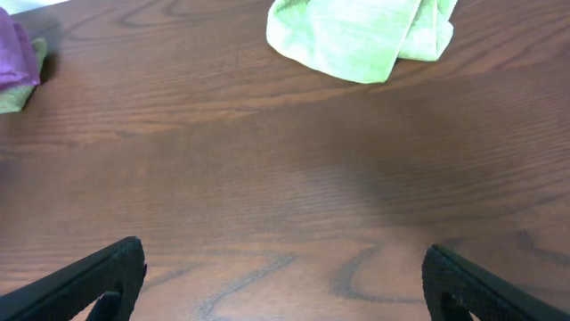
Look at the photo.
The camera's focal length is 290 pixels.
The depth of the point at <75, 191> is 0.38 m.
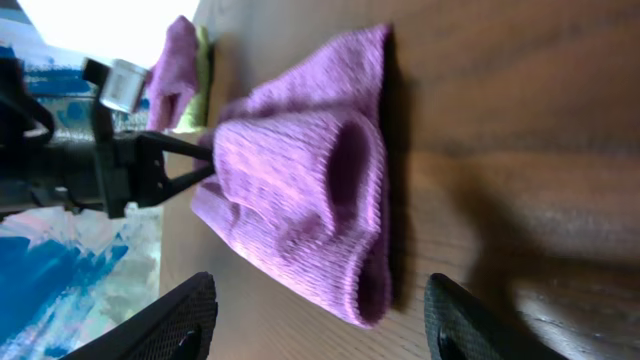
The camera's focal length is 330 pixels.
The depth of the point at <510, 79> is 0.09 m.
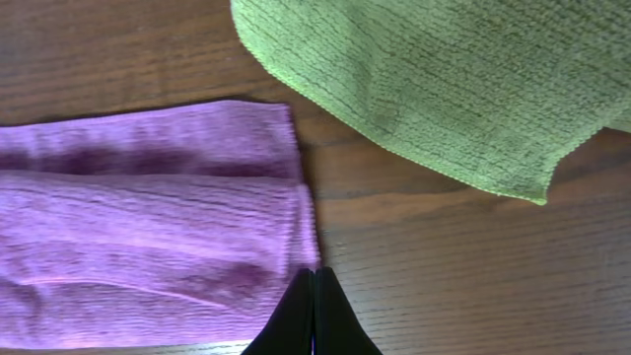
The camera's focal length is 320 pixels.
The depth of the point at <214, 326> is 0.17 m.
